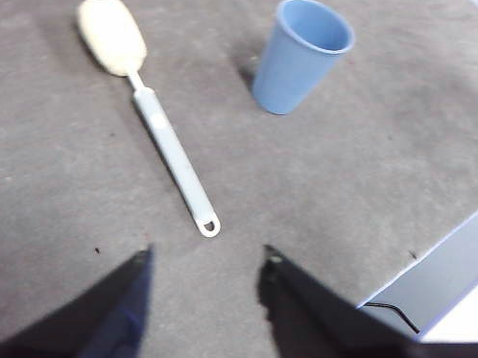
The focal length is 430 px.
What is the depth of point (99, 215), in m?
0.367
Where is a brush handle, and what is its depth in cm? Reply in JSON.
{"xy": [146, 100], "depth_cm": 42.1}
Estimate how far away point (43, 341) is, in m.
0.080
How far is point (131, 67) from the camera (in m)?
0.440
